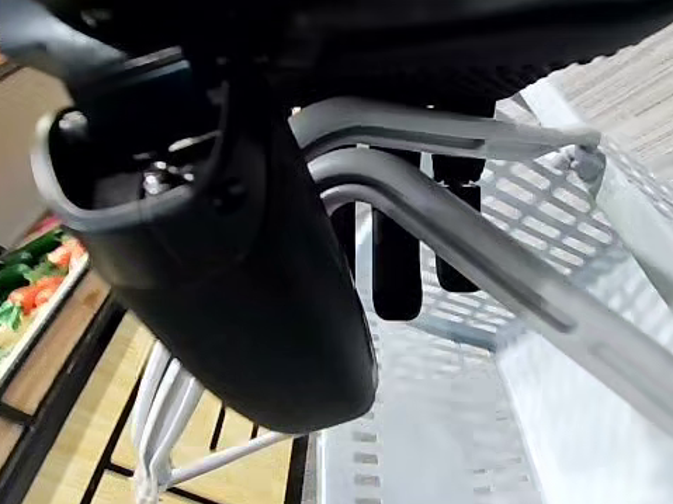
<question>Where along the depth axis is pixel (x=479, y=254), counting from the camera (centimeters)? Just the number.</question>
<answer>8.4</answer>
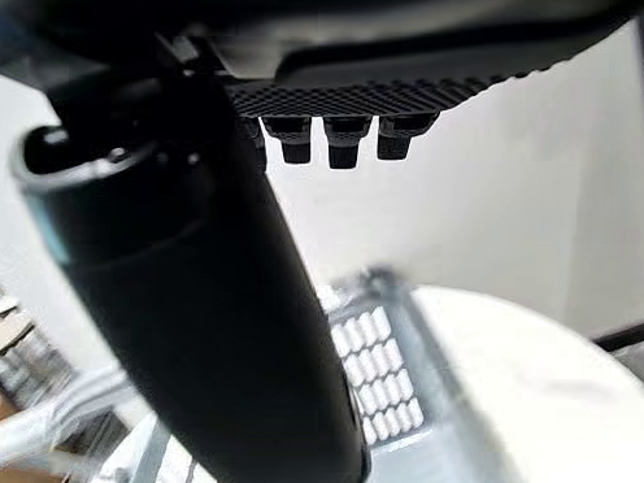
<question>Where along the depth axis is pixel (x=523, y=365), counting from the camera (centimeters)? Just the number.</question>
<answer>48.1</answer>
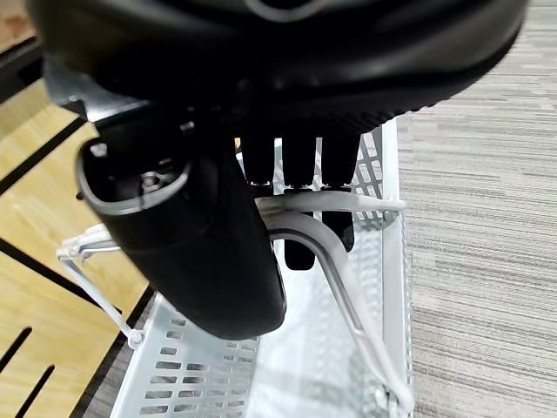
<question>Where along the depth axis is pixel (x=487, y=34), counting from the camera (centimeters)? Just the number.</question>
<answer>4.9</answer>
